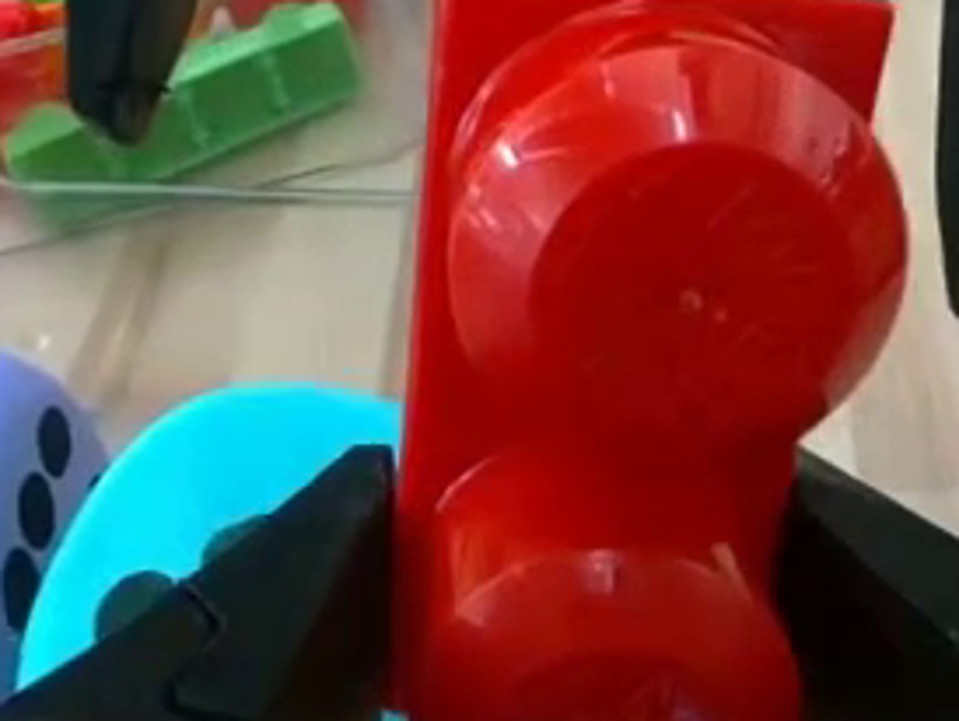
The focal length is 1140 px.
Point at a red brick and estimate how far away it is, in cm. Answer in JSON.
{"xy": [638, 362], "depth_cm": 7.1}
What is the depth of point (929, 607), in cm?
7.0
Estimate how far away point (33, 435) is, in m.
0.252
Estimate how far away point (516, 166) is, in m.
0.069
